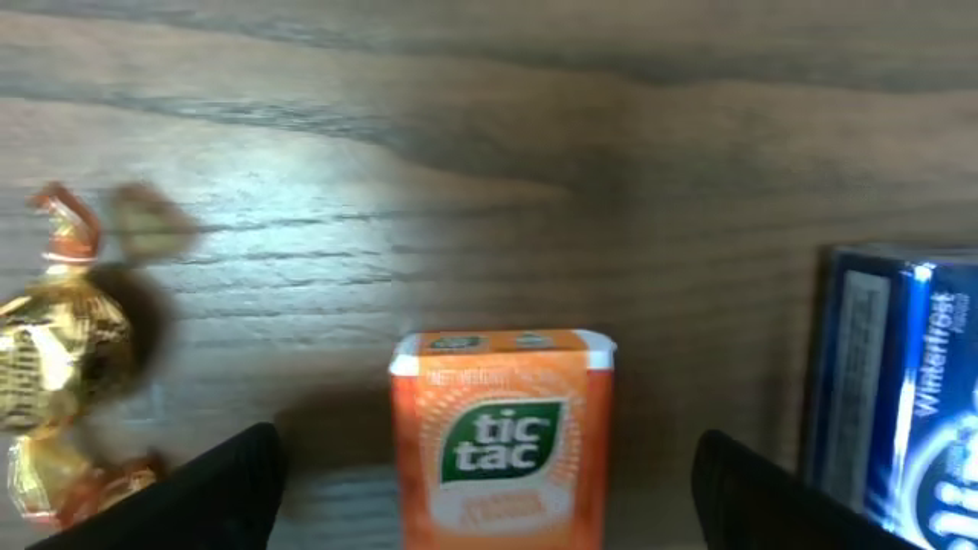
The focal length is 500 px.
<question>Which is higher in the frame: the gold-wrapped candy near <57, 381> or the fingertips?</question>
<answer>the gold-wrapped candy near <57, 381></answer>
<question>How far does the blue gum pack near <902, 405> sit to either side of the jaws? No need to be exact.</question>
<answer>72 millimeters to the right</answer>
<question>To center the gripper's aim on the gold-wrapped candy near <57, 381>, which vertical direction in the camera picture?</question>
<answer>up</answer>
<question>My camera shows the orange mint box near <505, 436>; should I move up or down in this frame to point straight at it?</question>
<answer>up</answer>
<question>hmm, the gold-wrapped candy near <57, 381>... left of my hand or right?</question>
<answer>left</answer>
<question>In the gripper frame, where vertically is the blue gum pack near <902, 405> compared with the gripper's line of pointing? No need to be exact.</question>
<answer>18 millimeters up</answer>
